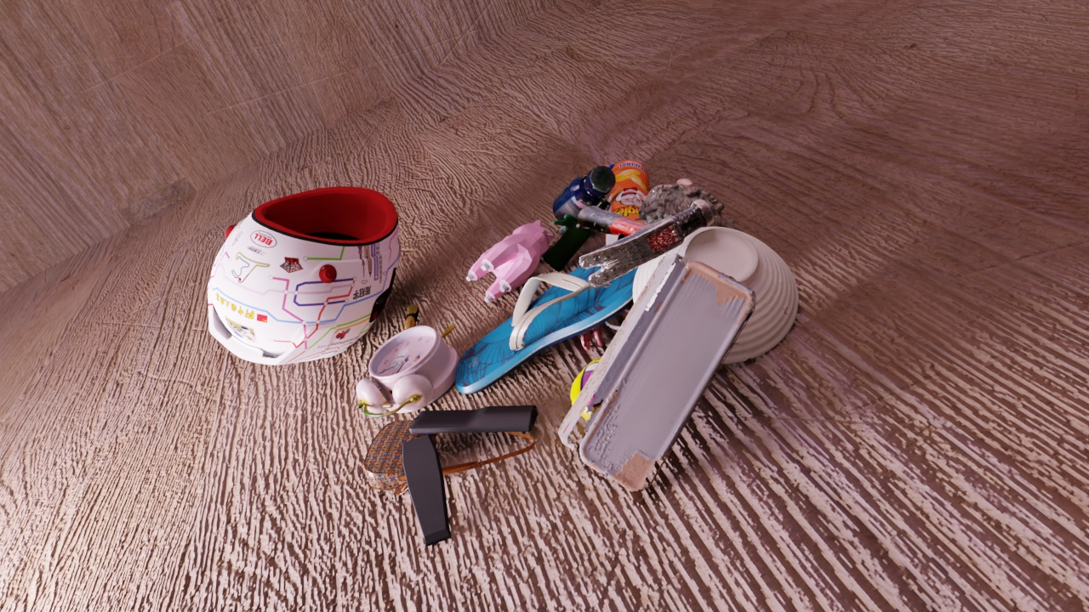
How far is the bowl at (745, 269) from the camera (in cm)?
82.2
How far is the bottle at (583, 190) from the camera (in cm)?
117.3
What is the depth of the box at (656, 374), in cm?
75.2
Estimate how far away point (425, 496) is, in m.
0.807
